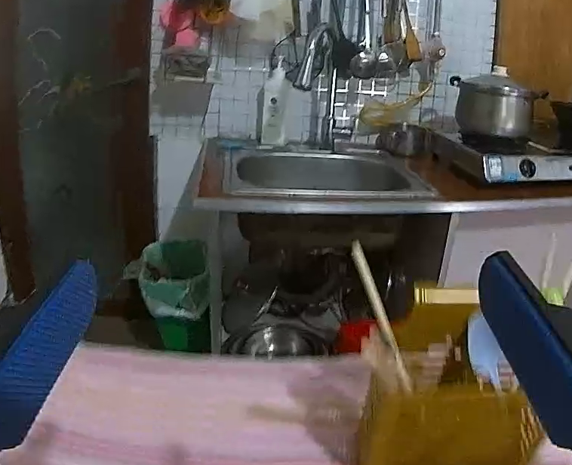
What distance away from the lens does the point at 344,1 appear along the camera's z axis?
133.2cm

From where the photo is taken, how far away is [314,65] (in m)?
1.332

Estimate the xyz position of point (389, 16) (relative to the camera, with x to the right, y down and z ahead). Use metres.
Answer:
(0.343, -0.690, 1.370)

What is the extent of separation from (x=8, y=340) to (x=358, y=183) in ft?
3.798

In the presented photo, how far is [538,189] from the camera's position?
116.2 cm

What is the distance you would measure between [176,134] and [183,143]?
3.8 centimetres

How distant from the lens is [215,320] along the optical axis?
4.021 ft

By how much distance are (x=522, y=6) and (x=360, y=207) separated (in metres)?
1.125

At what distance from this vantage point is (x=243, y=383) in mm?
479

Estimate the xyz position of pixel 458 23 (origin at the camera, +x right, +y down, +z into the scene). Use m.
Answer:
(0.624, -0.718, 1.459)

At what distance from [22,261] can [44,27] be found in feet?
2.980

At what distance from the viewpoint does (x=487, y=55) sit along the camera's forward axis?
4.982 ft

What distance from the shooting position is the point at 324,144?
58.71 inches

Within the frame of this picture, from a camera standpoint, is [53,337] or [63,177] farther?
[63,177]

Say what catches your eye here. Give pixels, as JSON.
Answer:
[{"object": "green bin", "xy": [176, 278]}]

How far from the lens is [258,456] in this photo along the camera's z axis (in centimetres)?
38.8

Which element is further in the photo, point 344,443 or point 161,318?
point 161,318

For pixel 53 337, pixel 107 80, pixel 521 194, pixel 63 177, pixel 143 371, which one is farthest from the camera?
pixel 63 177
